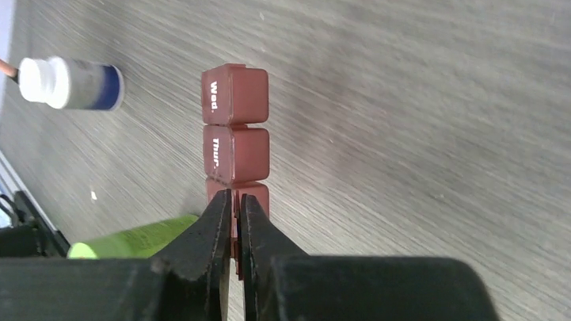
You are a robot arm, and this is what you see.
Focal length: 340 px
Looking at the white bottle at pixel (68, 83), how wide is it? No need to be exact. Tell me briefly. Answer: 2 in
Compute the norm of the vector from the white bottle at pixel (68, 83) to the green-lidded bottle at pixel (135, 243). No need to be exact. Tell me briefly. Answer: 7 in or so.
